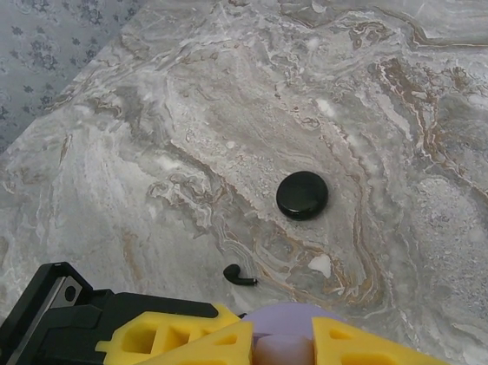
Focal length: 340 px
Prompt: Robot self-check: advance 3.9 inches in gripper direction; still short of the black round charging case @ x=303, y=195? Answer yes or no.
Response: Yes.

Prompt: Do you know how far the fingertips are from the pale lilac earbud @ x=282, y=357 in inches?
Response: About 0.4 inches from the pale lilac earbud @ x=282, y=357.

Prompt: The gripper must shift which way to line up with the black round charging case @ x=303, y=195, left or right?
Response: I'd say right.

